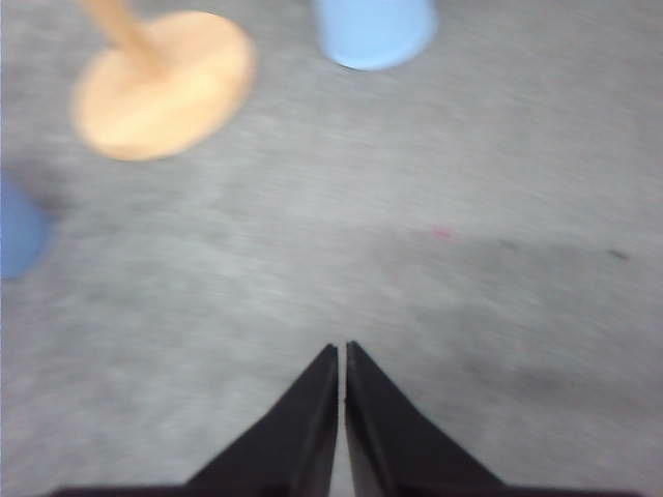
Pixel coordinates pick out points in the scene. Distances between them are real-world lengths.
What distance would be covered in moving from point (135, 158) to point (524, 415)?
309 millimetres

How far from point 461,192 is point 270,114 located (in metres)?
0.153

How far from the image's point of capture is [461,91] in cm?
31.2

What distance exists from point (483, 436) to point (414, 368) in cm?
4.4

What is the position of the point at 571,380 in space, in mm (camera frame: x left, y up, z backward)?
(-109, -63, -222)

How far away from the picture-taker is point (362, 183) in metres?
0.299

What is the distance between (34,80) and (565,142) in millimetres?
451

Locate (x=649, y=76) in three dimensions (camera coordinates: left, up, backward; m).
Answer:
(-0.186, 0.104, -0.283)

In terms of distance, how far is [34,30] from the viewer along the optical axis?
47.2 cm

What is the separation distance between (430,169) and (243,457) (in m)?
0.243

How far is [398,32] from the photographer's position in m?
0.324

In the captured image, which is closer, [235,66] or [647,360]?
[647,360]

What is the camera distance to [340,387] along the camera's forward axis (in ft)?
0.712

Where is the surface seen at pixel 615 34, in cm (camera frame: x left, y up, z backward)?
(-17.7, 13.7, -30.2)

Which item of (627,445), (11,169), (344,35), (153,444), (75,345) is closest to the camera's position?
(627,445)

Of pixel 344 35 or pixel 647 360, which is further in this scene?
pixel 344 35

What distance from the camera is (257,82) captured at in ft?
1.188

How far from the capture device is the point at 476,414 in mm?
225

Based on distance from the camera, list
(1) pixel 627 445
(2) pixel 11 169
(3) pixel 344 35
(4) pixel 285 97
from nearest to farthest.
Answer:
(1) pixel 627 445 → (3) pixel 344 35 → (4) pixel 285 97 → (2) pixel 11 169

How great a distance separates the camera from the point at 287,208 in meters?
0.304

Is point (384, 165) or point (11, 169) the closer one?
point (384, 165)

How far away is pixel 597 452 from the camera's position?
20.7 centimetres

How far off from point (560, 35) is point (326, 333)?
24.9 cm
